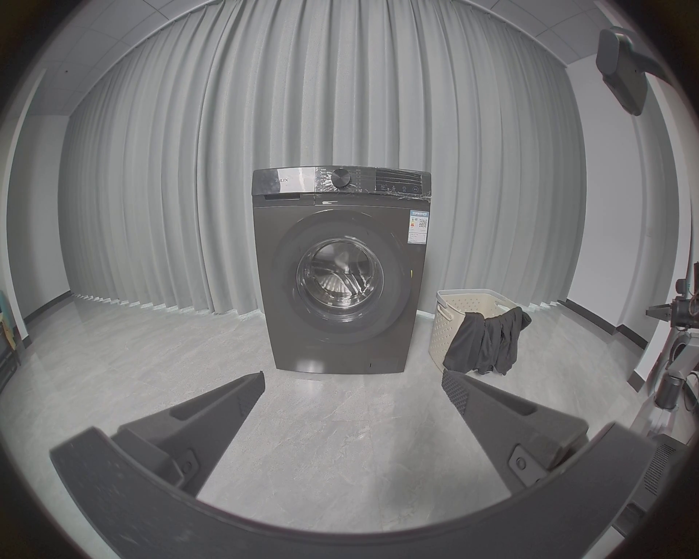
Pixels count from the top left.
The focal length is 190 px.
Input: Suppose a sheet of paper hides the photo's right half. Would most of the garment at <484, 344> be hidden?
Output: yes
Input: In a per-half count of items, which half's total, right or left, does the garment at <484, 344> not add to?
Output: left
